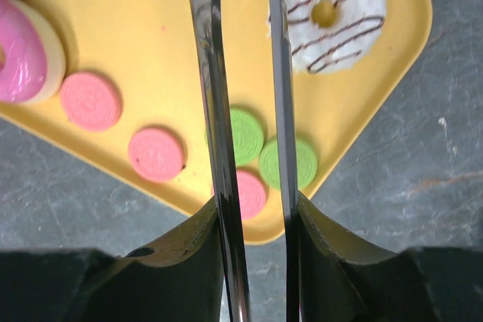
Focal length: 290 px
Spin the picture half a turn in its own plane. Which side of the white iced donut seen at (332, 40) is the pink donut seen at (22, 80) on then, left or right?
Right.
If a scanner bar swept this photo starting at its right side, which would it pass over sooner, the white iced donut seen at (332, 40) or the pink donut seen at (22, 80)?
The white iced donut.
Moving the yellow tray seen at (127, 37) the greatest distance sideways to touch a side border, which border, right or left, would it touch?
Right.
